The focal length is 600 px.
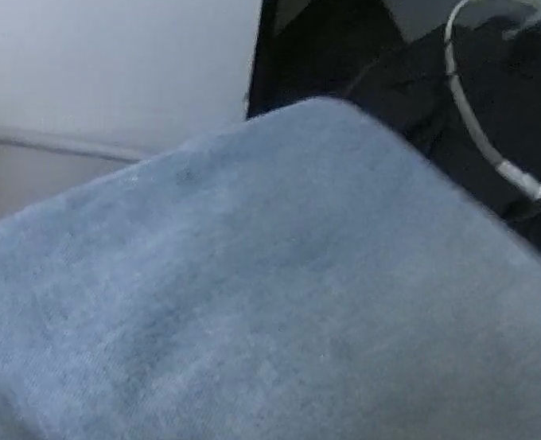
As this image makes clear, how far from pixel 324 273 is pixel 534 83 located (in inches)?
14.98

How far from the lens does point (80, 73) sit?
308 millimetres

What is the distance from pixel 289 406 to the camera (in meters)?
0.167

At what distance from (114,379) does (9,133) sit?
0.630ft

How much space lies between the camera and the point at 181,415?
15.5 cm

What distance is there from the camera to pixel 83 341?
0.166 meters

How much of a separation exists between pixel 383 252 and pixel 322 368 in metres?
0.063

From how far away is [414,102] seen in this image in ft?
1.475

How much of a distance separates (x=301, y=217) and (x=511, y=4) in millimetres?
431

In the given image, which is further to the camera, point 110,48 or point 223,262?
point 110,48

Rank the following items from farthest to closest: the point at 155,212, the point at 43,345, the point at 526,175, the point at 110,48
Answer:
the point at 526,175 > the point at 110,48 > the point at 155,212 > the point at 43,345

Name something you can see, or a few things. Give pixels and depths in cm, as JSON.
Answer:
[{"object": "pale blue denim garment", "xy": [253, 283], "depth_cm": 19.9}]

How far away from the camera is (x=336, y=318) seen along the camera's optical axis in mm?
200

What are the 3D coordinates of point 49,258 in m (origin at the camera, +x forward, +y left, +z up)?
(0.186, 0.072, -0.011)

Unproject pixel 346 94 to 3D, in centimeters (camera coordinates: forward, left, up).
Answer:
(44.0, -5.7, 9.6)

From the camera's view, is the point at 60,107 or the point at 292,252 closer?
the point at 292,252

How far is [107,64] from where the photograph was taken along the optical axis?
0.315m

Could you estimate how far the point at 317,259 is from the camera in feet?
0.708
